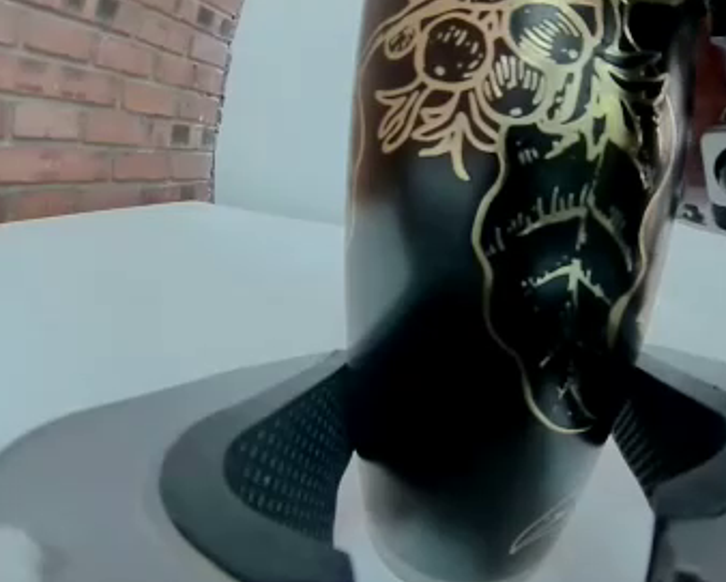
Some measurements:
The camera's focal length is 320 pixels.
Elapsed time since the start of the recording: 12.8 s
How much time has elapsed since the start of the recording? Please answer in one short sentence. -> The elapsed time is 12.8 seconds.
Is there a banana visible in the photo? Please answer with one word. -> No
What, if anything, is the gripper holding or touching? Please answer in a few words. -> A dark cylindrical object with gold designs.
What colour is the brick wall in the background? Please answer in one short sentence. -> The brick wall is reddish-brown.
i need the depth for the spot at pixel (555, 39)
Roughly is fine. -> 39mm
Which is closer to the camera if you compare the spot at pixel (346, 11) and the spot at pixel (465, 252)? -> The spot at pixel (465, 252)
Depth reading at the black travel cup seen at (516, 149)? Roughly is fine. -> 49mm
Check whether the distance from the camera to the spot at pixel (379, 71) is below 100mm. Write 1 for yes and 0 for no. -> 1
